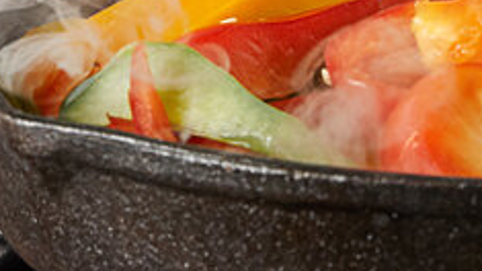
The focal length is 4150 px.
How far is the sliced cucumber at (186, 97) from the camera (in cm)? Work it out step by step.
Opposite edges: (60, 109), (347, 161)
True size ≈ 5.6 cm
Size in the image = sqrt((347 - 60)^2 + (161 - 109)^2) = 292 px
Depth = focal length * true size / size in the image = 4150 * 5.6 / 292 = 79.6 cm
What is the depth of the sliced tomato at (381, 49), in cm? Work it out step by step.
Opposite edges: (324, 65), (426, 65)
True size ≈ 2.1 cm
Size in the image = 426 - 324 = 102 px
Depth = focal length * true size / size in the image = 4150 * 2.1 / 102 = 85.4 cm
